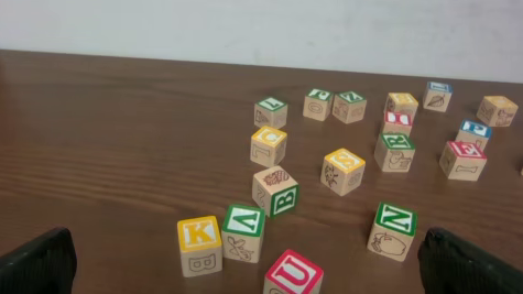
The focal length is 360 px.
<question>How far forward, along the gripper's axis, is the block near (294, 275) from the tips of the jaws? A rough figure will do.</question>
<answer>10 cm</answer>
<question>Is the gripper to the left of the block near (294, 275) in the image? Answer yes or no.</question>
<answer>yes</answer>
